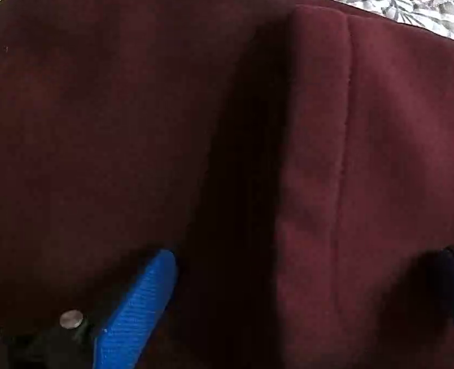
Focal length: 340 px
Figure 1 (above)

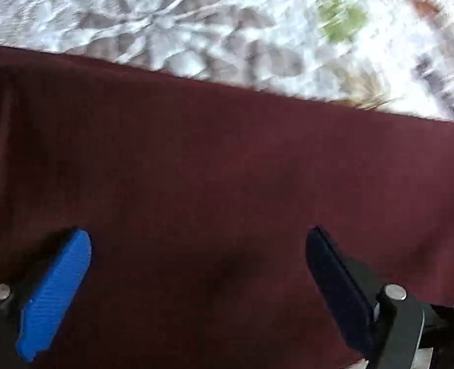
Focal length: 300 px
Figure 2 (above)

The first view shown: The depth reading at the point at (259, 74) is 119 millimetres.
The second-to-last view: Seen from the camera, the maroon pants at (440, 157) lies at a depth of 97 millimetres.
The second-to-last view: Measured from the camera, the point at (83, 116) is 120 millimetres away.
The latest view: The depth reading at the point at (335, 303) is 93 millimetres.
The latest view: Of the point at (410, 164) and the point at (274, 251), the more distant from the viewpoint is the point at (410, 164).
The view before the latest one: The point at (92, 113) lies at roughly 120 millimetres from the camera.
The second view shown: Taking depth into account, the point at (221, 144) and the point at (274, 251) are 57 millimetres apart.
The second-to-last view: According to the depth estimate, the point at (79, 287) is 115 millimetres from the camera.
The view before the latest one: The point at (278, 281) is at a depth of 93 millimetres.
